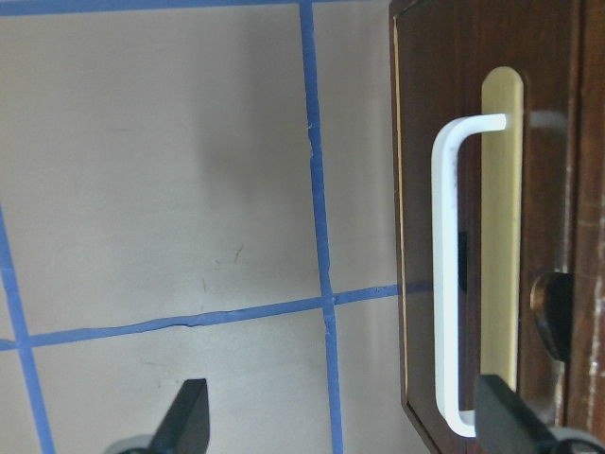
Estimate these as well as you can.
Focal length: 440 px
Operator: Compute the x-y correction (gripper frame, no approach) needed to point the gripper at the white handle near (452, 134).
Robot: Right: 5.4cm, up: 9.5cm.
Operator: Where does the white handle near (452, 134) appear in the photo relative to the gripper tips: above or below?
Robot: Above.
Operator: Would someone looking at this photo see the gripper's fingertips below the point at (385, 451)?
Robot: No.
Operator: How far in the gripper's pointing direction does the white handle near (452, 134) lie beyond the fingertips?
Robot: 4.9cm.
